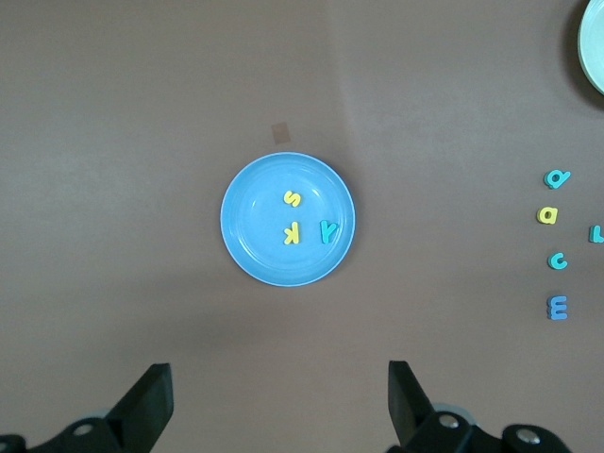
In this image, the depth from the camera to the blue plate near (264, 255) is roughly 22.1 inches.
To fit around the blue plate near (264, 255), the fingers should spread 7.8 inches.
